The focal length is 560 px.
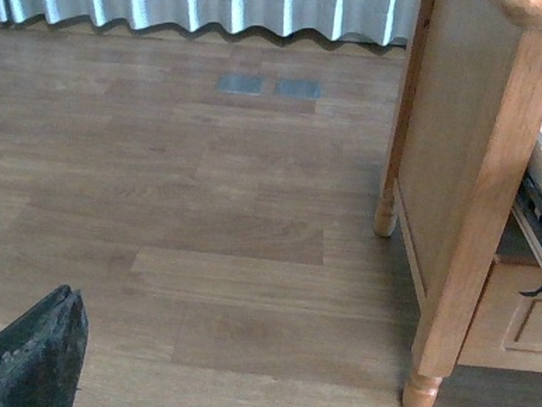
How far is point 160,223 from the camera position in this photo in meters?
0.985

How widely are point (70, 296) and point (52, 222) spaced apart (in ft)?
3.103

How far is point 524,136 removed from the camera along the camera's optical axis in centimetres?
44.7

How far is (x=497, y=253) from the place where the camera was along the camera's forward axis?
1.706ft

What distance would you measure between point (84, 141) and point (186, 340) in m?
0.620

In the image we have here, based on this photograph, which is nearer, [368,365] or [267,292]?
[368,365]

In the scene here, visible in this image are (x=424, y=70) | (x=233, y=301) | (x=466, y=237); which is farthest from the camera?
(x=233, y=301)

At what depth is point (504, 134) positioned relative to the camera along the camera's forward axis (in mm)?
447

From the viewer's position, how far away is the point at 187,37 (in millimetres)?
1803

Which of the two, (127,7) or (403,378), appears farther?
(127,7)

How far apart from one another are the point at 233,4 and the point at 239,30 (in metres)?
0.087

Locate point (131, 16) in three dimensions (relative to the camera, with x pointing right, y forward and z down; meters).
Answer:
(-0.452, 1.785, -0.606)

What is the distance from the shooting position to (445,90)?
2.046 feet

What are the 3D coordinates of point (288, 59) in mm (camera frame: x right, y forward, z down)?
(53, 1694, -436)

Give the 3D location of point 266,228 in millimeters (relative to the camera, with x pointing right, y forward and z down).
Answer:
(-9, 998, 43)

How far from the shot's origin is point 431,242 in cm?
65.6

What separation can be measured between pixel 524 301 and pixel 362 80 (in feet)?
3.720

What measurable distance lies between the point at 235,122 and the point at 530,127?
0.943 m

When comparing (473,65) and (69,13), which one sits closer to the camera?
(473,65)

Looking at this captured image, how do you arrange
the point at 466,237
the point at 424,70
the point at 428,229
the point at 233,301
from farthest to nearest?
the point at 233,301 → the point at 424,70 → the point at 428,229 → the point at 466,237

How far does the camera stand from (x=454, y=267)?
0.533 meters

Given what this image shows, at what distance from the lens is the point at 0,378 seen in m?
0.071

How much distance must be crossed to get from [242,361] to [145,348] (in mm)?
133
